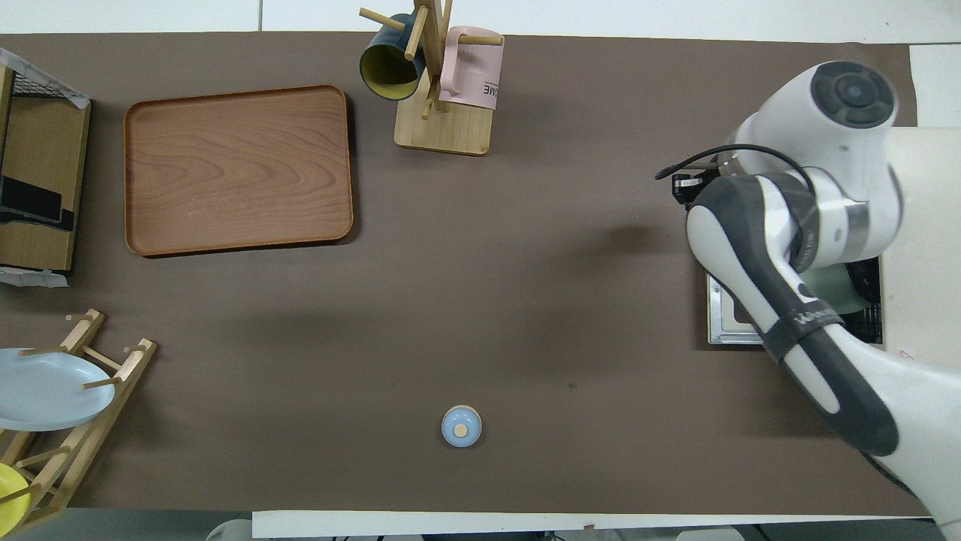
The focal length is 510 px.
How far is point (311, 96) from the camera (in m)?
0.88
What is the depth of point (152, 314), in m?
0.84
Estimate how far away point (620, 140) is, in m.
0.88
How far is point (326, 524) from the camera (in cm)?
81.8
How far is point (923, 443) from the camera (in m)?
0.35
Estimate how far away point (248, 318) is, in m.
0.84
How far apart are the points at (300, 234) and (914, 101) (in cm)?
106.4
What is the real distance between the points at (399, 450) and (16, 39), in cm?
96.1
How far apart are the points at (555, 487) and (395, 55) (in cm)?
70.9
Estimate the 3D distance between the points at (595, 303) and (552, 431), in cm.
22.0
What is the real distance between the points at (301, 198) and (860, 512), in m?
1.03
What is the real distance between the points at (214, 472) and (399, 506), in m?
0.30
